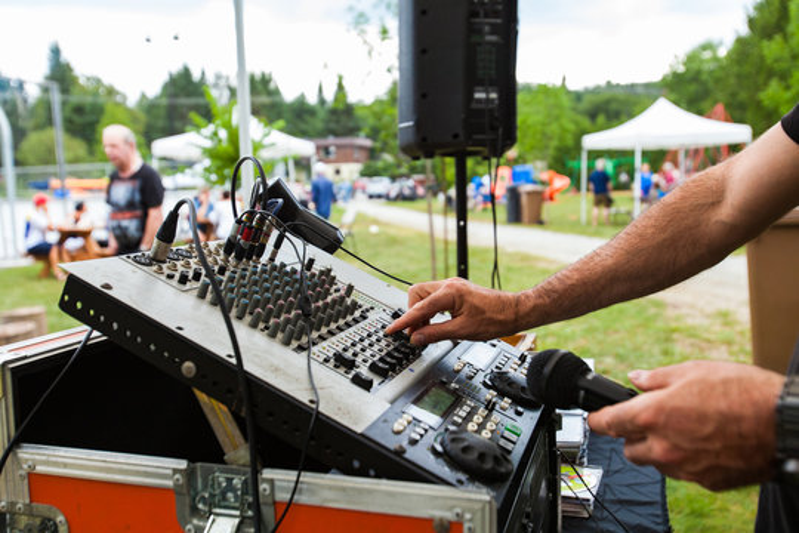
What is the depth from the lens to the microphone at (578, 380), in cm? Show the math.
Opposite edges: (532, 355), (614, 404)
Actual size across the view: about 14.7 cm
Apparent size = sqrt((614 - 532)^2 + (404 - 355)^2) = 96 px
Focal length: about 640 px
Depth = focal length * actual size / apparent size = 640 * 14.7 / 96 = 98.0 cm
